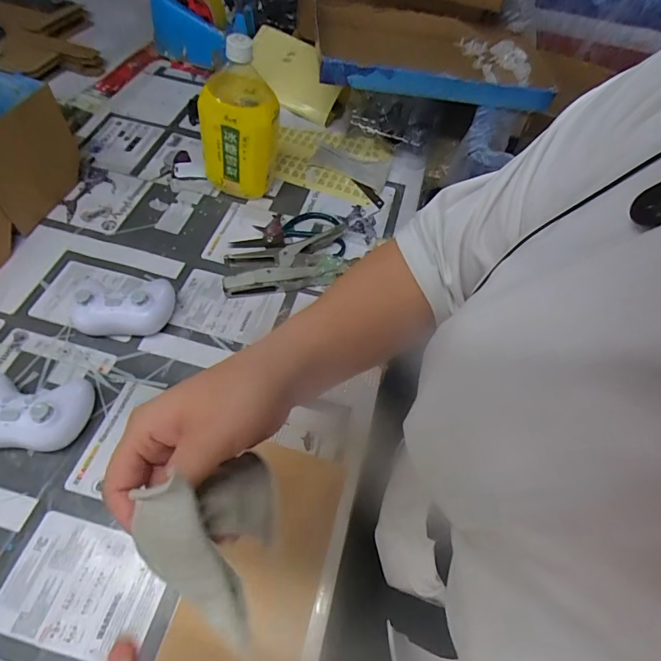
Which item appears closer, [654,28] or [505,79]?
[505,79]

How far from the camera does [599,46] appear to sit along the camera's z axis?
1060mm

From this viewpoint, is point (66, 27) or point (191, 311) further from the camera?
point (66, 27)

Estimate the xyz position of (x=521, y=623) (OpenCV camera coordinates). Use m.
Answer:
(0.067, 0.103, 0.142)

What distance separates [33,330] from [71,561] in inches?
10.63

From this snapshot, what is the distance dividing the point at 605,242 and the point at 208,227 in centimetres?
52.6

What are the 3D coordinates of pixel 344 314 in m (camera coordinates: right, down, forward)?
(0.009, -0.011, 0.264)

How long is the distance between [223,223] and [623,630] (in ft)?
1.916

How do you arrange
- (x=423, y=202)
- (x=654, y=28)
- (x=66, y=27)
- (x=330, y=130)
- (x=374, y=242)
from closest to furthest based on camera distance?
1. (x=374, y=242)
2. (x=423, y=202)
3. (x=330, y=130)
4. (x=66, y=27)
5. (x=654, y=28)

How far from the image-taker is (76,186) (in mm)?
609

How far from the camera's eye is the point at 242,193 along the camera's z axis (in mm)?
611

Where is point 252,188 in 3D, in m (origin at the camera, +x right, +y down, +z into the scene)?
(-0.116, -0.213, 0.606)

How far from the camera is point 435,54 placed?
0.717 metres

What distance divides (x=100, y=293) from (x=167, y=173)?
0.892 feet

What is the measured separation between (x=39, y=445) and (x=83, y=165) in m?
0.454

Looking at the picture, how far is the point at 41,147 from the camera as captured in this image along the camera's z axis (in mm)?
528

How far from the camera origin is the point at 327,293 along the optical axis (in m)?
0.275

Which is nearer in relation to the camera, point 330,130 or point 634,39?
point 330,130

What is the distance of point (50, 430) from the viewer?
38.4 centimetres

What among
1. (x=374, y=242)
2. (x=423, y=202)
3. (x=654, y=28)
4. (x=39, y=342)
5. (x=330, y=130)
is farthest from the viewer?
(x=654, y=28)

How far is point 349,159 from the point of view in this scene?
694mm

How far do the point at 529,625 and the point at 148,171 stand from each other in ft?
2.356

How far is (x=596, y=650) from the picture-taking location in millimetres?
121
